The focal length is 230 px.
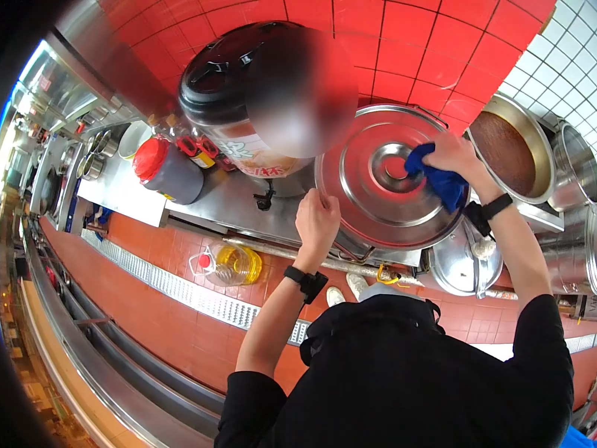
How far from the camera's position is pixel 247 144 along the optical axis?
1.306ft

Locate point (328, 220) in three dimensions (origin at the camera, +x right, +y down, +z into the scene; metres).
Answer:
(0.056, -0.007, 0.429)

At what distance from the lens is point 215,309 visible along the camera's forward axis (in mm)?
1607

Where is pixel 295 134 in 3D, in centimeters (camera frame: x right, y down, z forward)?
(-1.0, -16.7, 41.1)

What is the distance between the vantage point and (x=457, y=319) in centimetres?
126.9

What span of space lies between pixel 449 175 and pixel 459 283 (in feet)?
1.788

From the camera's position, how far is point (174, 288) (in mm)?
1699

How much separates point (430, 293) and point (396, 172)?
130.5cm

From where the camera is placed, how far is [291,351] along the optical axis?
592 mm

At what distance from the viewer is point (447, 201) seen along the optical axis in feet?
1.363

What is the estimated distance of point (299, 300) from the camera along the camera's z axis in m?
0.407

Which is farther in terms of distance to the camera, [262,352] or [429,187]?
[429,187]

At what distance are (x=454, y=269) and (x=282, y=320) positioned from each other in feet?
2.247

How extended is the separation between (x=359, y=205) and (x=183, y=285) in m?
1.728

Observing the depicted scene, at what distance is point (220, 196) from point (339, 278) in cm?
93.9

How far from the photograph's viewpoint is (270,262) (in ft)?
5.418

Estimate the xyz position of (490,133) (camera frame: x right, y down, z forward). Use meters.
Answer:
(0.733, -0.372, 0.611)

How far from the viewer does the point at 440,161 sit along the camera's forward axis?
363 millimetres

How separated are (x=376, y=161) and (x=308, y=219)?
0.206m
